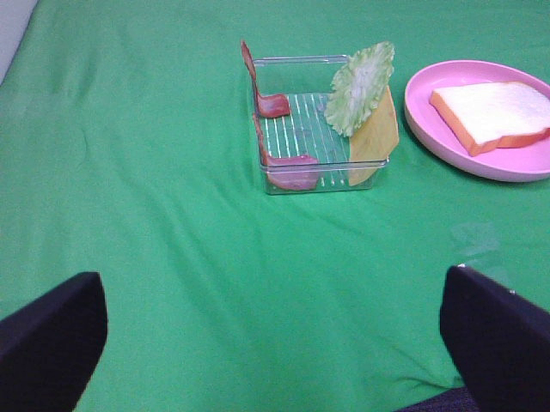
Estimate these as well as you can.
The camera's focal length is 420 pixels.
What's farther from the viewpoint: point (472, 329) or point (88, 128)? Reply in plain English.
Point (88, 128) sits farther back.
Along the camera's viewing axis, how much farther is point (501, 158) than point (104, 221), in mm? No need to be exact. Reply in plain English.
Roughly 71 millimeters farther from the camera.
depth from camera for point (518, 112)
Answer in mm. No need to be exact. Reply in plain English.
I'd say 522 millimeters.
depth from camera for point (60, 251)
Answer in mm. No need to be exact. Reply in plain English.
Around 405 millimeters.
